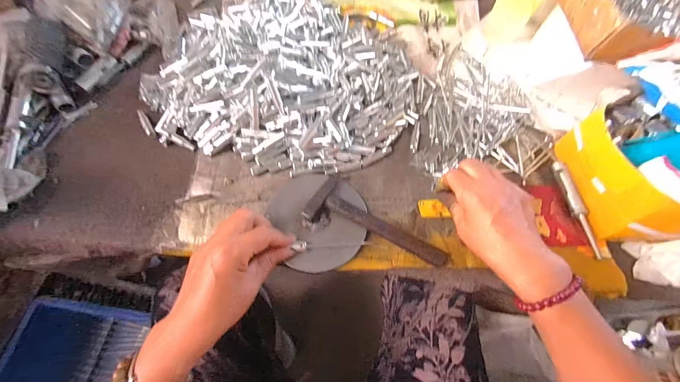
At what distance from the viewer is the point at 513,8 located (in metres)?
0.503

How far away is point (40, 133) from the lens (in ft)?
1.391

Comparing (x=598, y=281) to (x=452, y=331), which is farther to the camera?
(x=452, y=331)

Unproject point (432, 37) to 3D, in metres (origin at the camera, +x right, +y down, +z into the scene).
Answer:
(0.171, -0.282, 0.551)

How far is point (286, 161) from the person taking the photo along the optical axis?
0.417m

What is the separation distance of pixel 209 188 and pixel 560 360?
434 millimetres

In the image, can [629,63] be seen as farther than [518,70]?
No

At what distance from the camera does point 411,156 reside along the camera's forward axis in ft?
1.420

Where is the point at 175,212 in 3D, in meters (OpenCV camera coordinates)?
(-0.209, 0.028, 0.382)

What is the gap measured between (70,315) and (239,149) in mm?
496

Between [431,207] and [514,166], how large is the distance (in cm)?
14.1

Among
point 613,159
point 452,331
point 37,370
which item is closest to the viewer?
point 613,159

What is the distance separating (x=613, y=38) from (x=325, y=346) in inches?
33.83

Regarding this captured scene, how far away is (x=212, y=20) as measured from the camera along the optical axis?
0.506 meters

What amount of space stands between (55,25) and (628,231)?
32.42 inches

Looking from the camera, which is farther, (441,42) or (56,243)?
(441,42)

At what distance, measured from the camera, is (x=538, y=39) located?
543 mm

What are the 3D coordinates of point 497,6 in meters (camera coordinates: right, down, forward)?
(0.272, -0.319, 0.520)

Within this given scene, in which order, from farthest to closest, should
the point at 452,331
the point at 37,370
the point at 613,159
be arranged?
1. the point at 37,370
2. the point at 452,331
3. the point at 613,159

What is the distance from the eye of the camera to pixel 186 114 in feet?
1.380

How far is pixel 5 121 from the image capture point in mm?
403

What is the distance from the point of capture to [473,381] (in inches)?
16.67

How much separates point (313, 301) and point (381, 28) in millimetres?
717
